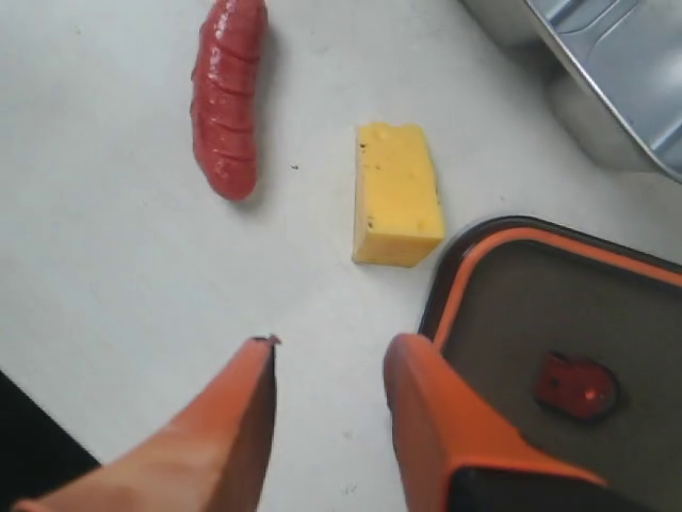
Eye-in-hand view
What up/down adjustment of the end effector, in its own frame, centers it on the small yellow-orange toy cheese wedge, in m? Leave out the unit. Use signs: + is up.

+0.008

is the red valve left of the jaws
(Y/N)

N

vertical offset of the red valve from the tool axis in the end effector's frame, in m? Leave out the unit. Positive means up.

-0.098

Forward distance along the gripper's axis, fingertips to the small yellow-orange toy cheese wedge, in m? Leave out the unit.

0.124

